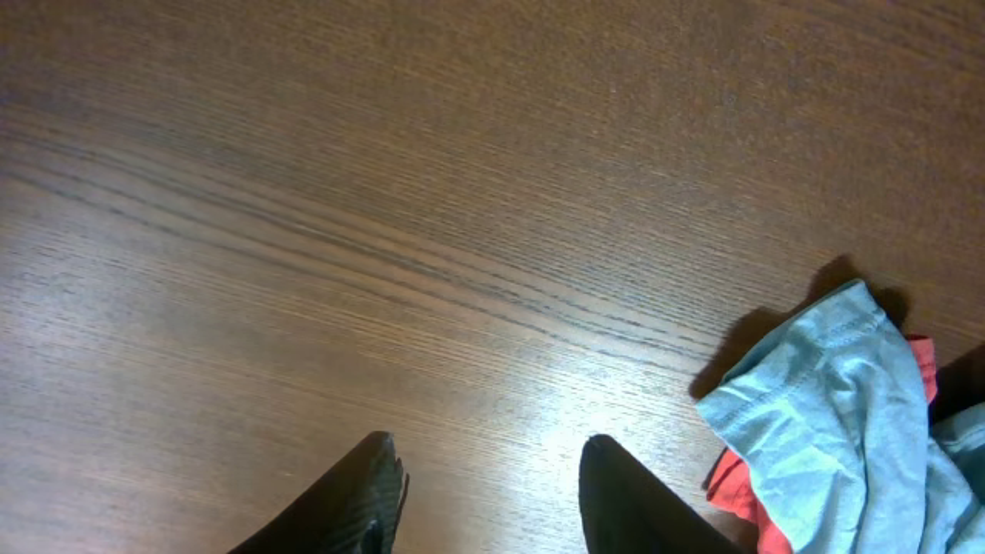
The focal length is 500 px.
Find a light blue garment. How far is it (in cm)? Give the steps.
Position in the image: (816, 408)
Edges: (769, 515), (926, 409)
Span in pixels = sqrt((926 - 769)^2 + (515 - 409)^2) = 189 px
Real span: about 9.1 cm
Depth = focal length * real span / span in pixels = 500 * 9.1 / 189 = 24.1 cm
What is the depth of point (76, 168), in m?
0.225
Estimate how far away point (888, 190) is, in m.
0.227
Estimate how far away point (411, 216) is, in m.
0.233
